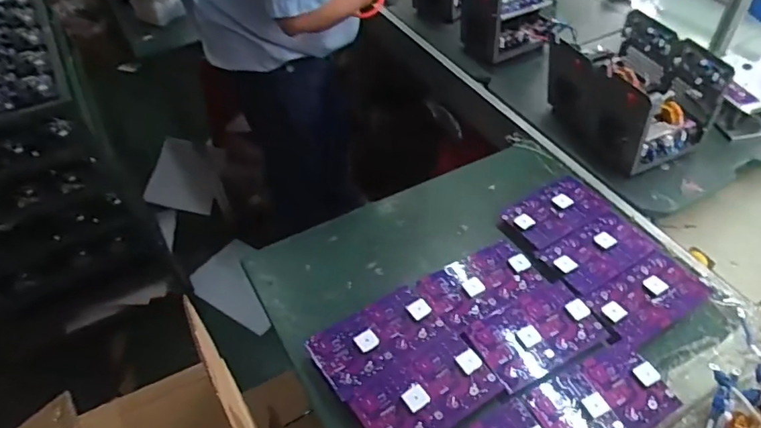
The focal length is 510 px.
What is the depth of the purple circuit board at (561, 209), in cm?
100.0
